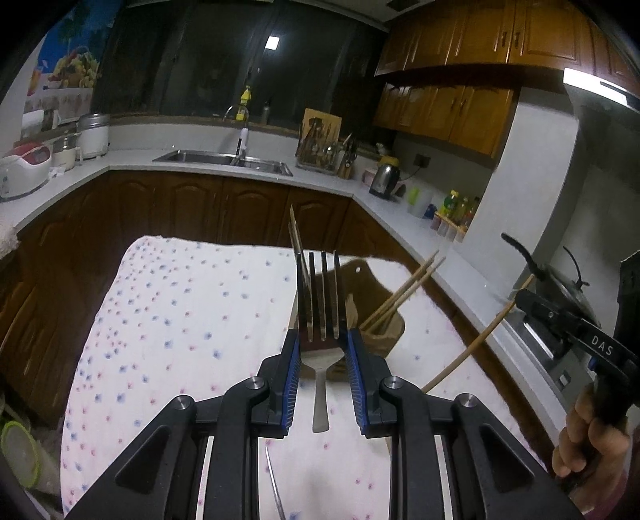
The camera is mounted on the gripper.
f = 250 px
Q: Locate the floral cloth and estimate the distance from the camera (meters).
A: (180, 312), 0.41 m
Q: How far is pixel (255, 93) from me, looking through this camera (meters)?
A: 1.45 m
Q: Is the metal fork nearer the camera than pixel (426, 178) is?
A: yes
